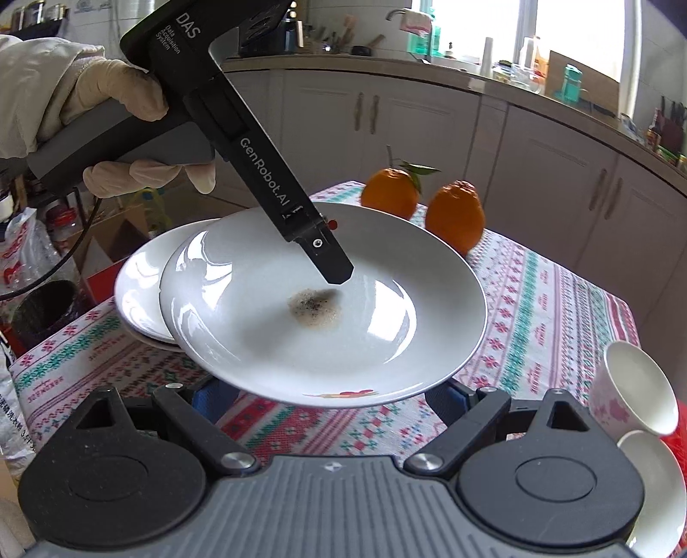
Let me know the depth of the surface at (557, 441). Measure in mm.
Around 54 millimeters
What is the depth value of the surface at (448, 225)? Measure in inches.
Around 14 inches
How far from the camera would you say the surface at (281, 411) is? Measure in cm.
Around 20 centimeters
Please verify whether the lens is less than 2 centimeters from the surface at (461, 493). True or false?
False
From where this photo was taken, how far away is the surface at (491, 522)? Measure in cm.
Around 4 centimeters
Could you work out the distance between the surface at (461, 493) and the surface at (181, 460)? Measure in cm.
Around 5 centimeters
